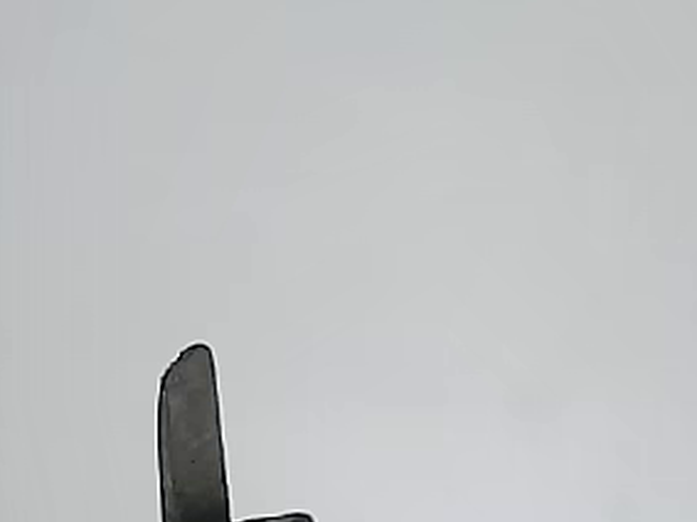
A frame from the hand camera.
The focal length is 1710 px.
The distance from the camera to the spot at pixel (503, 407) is 11.6 inches.
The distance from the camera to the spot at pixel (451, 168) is 12.3 inches.
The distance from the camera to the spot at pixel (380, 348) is 11.8 inches.
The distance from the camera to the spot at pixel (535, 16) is 12.8 inches.
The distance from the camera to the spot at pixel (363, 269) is 12.1 inches.
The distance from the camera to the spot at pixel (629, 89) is 12.5 inches.
